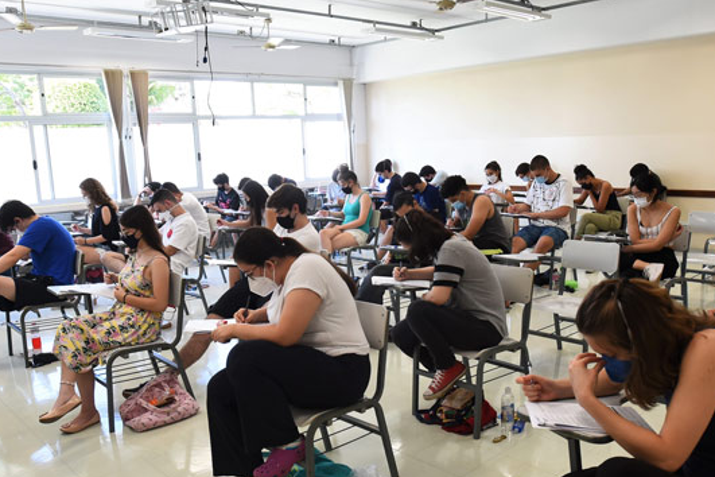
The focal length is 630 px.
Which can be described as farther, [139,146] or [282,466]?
[139,146]

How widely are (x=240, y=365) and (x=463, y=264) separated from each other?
4.40ft

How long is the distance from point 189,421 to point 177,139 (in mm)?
7511

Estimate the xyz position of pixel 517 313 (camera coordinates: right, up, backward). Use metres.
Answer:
(1.45, -0.68, -5.72)

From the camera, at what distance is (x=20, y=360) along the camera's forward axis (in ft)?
15.6

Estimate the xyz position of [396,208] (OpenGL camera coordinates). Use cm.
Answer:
(31, 23, -499)

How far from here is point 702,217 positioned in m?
5.73

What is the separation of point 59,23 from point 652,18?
23.6 feet

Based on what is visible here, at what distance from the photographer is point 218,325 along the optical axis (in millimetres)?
2751

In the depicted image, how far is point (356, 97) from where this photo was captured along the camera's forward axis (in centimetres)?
1235

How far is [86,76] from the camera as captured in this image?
30.6 ft

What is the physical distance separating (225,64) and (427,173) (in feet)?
13.1

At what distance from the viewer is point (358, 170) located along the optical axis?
12.5 m

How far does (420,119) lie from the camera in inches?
451

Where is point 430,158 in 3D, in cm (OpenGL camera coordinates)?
(130, 141, -1135)

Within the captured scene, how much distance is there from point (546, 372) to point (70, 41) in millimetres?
7886

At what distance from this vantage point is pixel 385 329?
2.71 metres

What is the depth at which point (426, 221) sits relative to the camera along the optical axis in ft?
10.9

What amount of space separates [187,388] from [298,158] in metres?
8.53

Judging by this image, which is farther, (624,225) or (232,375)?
(624,225)

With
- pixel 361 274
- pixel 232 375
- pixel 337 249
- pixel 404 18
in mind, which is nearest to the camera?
pixel 232 375

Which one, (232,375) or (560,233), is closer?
(232,375)

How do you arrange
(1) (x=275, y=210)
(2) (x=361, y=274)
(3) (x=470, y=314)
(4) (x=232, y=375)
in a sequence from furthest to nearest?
(2) (x=361, y=274)
(1) (x=275, y=210)
(3) (x=470, y=314)
(4) (x=232, y=375)
